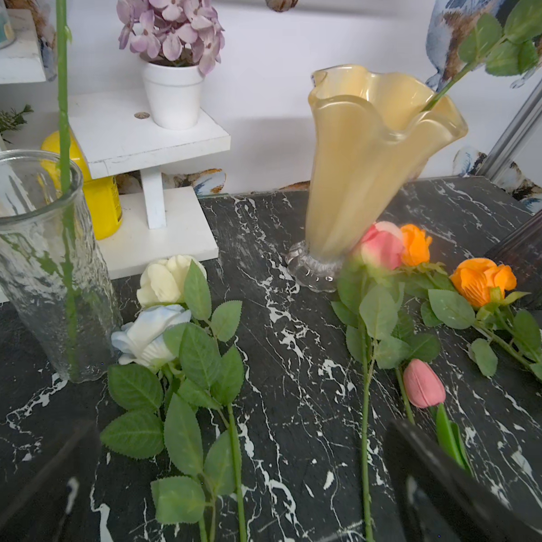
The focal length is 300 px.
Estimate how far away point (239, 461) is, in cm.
27.2
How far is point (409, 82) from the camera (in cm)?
31.7
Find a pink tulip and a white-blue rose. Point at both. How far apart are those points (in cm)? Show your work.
Pink tulip: at (426, 392), depth ~ 30.5 cm
White-blue rose: at (137, 339), depth ~ 28.6 cm
Offset in the image plane ~ 28.9 cm
Depth offset = 30.5 - 28.6 = 1.9 cm
Distance = sqrt(offset in the image plane**2 + depth offset**2) = sqrt(28.9**2 + 1.9**2) = 29.0 cm
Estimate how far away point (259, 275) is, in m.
0.426
